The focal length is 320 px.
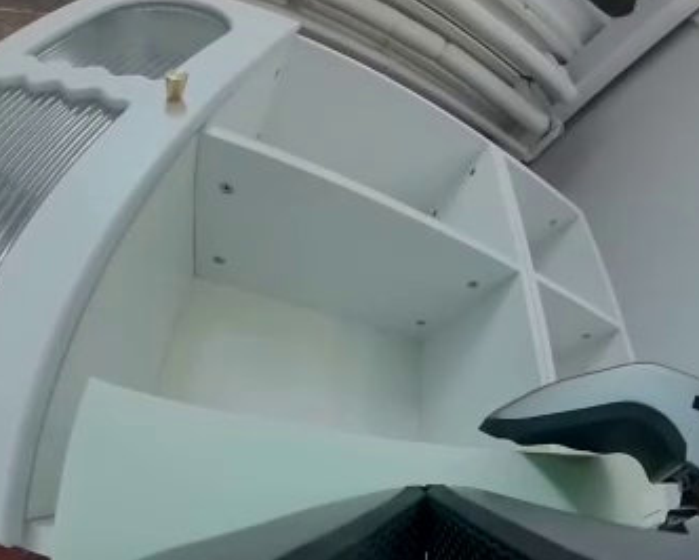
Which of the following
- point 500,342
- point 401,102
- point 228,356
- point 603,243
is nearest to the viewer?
point 500,342

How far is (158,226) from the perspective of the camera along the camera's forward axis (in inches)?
10.49

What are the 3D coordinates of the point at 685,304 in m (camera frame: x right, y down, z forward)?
(0.884, 0.024, 0.559)

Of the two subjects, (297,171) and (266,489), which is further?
(297,171)

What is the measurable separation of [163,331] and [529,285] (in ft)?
1.462

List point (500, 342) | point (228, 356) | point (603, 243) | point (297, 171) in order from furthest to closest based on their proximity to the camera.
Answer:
point (603, 243)
point (228, 356)
point (500, 342)
point (297, 171)

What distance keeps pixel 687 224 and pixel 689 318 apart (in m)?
0.304

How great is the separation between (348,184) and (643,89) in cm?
145.3

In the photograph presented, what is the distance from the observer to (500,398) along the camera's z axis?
322 mm

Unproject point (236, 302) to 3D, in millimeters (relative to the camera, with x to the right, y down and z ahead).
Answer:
(-163, 29, 463)

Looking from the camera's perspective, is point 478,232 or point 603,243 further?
point 603,243

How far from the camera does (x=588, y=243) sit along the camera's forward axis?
57.2cm

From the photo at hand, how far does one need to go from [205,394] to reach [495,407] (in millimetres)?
361

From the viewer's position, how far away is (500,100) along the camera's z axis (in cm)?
100.7

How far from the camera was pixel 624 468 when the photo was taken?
0.117 m

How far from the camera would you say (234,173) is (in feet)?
1.028

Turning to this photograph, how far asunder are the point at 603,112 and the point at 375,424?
1522mm

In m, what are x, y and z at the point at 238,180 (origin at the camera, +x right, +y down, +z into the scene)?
(-0.110, -0.099, 0.319)

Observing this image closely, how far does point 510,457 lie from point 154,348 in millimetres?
364

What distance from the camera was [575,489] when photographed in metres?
0.109

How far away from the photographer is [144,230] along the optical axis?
0.777ft

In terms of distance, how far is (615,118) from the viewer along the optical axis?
0.971m
